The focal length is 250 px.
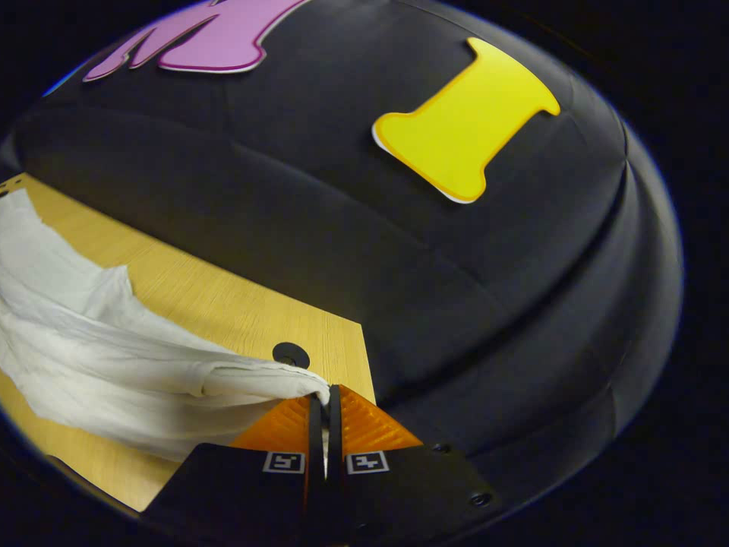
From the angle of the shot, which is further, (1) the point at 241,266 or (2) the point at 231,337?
(1) the point at 241,266

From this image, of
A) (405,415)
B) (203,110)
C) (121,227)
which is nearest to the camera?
(203,110)

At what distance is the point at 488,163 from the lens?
0.245 metres

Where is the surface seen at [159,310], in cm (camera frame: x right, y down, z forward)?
(-25.0, 5.2, 22.0)

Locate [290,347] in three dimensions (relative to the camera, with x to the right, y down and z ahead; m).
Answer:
(-0.100, 0.118, 0.313)

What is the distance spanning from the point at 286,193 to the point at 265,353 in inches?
9.12

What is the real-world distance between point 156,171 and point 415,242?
0.385m

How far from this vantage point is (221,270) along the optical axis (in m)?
0.362

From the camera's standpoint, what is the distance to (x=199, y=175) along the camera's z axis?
0.233 m

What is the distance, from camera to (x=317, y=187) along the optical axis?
0.268 meters

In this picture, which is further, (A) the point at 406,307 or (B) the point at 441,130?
(A) the point at 406,307

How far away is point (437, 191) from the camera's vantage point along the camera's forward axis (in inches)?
10.96

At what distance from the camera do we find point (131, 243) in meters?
0.258

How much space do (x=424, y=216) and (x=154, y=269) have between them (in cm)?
40.0

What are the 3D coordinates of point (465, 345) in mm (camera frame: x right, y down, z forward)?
(202, 153, 428)

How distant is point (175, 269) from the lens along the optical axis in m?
0.295

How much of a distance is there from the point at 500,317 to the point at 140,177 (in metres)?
0.655

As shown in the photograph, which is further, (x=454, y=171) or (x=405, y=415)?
(x=405, y=415)

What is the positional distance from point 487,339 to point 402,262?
0.799 ft

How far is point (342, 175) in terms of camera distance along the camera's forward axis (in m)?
0.260

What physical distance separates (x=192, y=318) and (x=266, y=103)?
1.003 feet

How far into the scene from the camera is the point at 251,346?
0.899ft

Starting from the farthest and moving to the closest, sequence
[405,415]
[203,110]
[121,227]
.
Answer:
[405,415] > [121,227] > [203,110]
